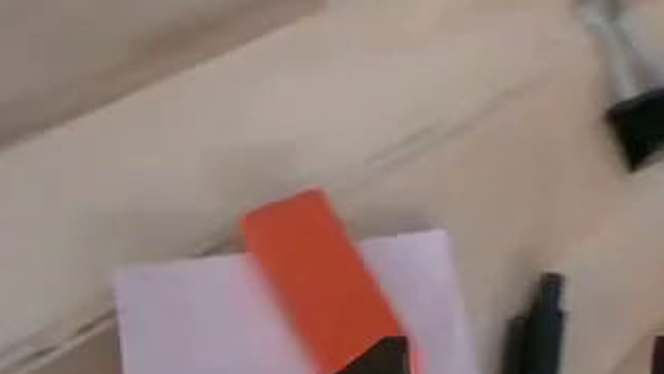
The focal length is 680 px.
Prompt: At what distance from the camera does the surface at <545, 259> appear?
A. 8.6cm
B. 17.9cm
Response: B.

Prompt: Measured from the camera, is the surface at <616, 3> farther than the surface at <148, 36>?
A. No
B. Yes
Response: B.

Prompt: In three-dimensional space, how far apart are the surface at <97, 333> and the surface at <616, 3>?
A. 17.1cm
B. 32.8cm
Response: A.

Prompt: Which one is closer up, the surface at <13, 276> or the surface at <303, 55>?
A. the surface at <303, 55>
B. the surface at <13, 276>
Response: B.

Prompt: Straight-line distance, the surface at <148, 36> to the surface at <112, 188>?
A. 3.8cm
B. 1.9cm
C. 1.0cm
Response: A.

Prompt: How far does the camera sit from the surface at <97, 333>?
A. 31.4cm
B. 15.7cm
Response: B.

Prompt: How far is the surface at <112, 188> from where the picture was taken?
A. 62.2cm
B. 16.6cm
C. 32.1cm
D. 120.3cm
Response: B.

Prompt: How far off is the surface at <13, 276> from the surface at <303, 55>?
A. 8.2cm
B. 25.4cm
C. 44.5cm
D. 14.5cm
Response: A.

